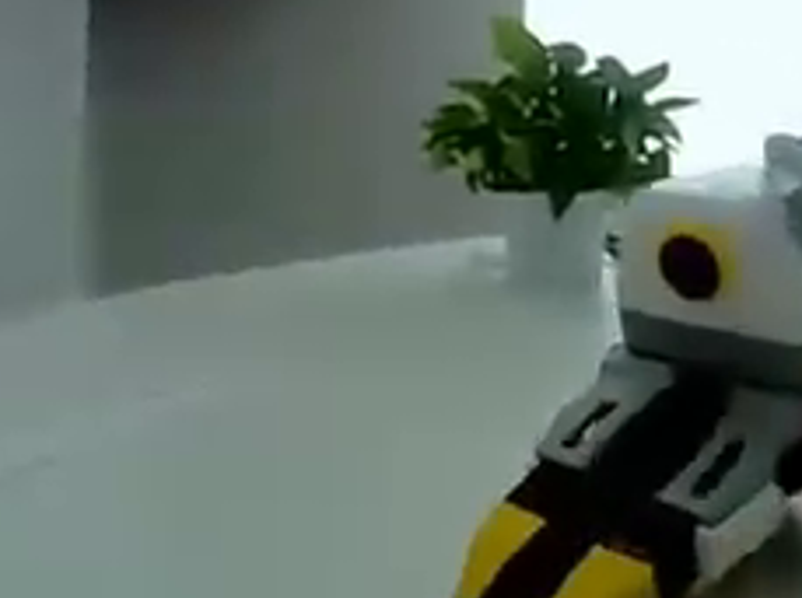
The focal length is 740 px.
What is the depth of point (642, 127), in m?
0.916
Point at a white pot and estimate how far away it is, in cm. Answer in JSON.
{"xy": [558, 243], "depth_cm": 94.8}
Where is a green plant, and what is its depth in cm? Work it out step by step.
Position in the image: (555, 120)
Edge pixels: (448, 86), (670, 163)
Apparent span = √((670 − 448)² + (163 − 86)²) = 235 px
Real span ≈ 31.0 cm
Distance from the camera = focal length × real span / apparent span = 740 × 31.0 / 235 = 97.6 cm
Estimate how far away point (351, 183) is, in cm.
280.3
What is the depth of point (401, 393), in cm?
49.2
